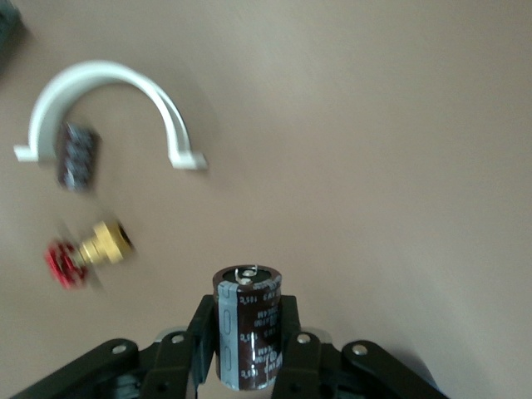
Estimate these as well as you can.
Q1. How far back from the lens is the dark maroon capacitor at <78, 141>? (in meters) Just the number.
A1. 0.318

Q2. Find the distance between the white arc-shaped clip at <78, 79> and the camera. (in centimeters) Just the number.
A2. 31.5

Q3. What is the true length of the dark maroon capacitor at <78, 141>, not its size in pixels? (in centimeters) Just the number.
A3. 6.4

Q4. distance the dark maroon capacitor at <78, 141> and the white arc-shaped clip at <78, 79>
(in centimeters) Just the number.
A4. 6.1

